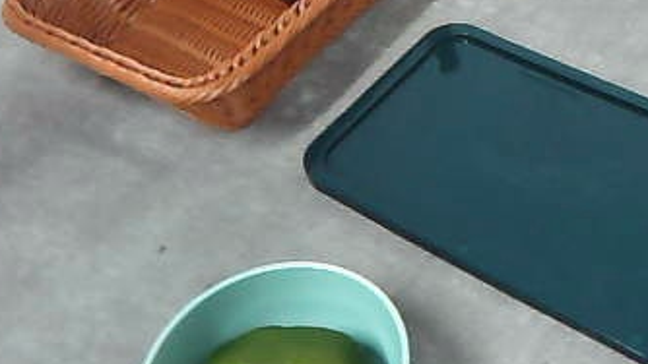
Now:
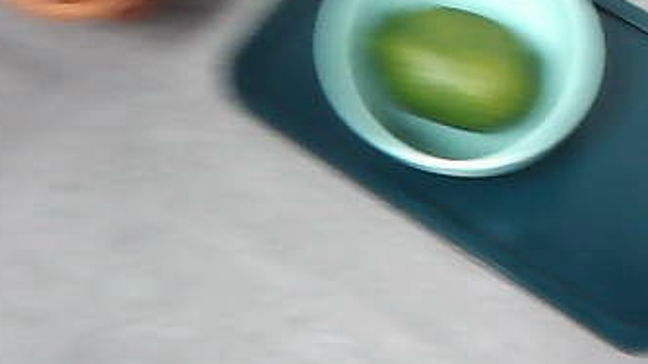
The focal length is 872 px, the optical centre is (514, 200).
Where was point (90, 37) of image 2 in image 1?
[199, 141]
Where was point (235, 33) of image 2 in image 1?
[318, 133]
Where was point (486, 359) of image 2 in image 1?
out of view
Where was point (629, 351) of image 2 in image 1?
out of view
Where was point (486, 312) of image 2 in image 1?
[519, 336]
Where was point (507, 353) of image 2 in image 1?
out of view
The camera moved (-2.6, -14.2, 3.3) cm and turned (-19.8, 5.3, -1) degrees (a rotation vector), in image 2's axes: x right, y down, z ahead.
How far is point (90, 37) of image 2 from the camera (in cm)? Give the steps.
Same point in image 1: (199, 141)
Lens distortion: small
Corrected for the turn = (199, 141) rotated by (19.8, -5.3, 1) degrees = (73, -199)
Parallax in y = -199 − 37 = -236 px
Pixels from centre = -199 − 200 = -399 px
Depth = (focal length × move down − pixels from centre × move ahead) / parallax = (872 × (-14.2) − (-399) × 3.3) / (-236) = (-12382.4 − (-1316.7)) / (-236) = -11065.7 / (-236) = 46.9 cm
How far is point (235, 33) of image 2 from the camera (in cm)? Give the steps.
Same point in image 1: (318, 133)
Lens distortion: small
Corrected for the turn = (318, 133) rotated by (19.8, -5.3, 1) degrees = (211, -203)
Parallax in y = -203 − 33 = -236 px
Pixels from centre = -203 − 200 = -403 px
Depth = (focal length × move down − pixels from centre × move ahead) / parallax = (872 × (-14.2) − (-403) × 3.3) / (-236) = (-12382.4 − (-1329.9)) / (-236) = -11052.5 / (-236) = 46.8 cm
